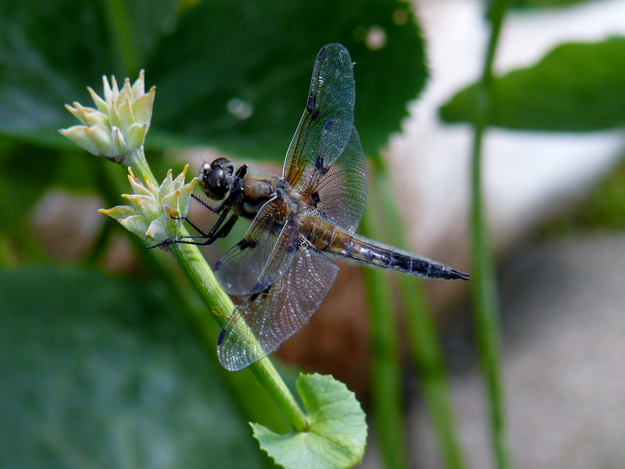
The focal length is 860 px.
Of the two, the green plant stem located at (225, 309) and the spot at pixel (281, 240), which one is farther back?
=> the spot at pixel (281, 240)
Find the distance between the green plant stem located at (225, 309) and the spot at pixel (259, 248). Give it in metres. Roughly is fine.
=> 0.03 metres
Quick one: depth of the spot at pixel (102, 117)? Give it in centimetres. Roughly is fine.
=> 11 centimetres
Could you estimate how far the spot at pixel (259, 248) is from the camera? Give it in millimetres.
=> 141 millimetres
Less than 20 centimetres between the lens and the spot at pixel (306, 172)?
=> yes
